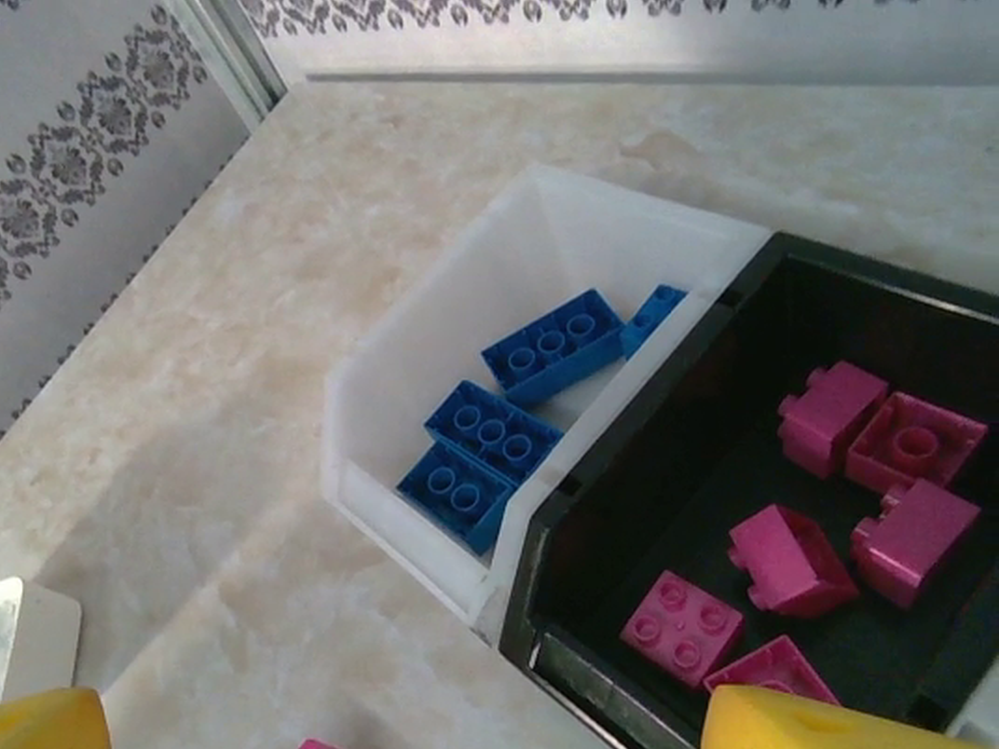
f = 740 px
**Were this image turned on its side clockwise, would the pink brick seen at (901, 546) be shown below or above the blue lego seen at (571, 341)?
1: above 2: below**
2

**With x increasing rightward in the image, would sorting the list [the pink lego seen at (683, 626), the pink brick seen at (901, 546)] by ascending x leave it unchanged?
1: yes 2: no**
1

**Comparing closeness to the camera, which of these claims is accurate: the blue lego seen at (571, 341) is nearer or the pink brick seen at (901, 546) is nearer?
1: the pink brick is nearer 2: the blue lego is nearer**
1

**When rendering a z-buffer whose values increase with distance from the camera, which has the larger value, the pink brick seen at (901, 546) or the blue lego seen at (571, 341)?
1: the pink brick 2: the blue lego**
2

